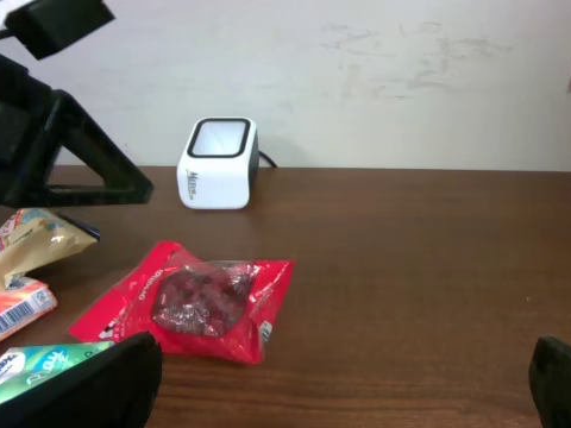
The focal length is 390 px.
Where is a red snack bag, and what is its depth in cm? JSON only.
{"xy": [206, 303], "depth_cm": 29.0}
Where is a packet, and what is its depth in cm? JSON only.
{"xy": [29, 364], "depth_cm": 25.7}
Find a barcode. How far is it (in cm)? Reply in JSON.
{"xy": [12, 316], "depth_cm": 30.8}
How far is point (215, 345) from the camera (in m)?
0.277
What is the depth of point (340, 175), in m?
0.601
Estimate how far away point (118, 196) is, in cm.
24.2
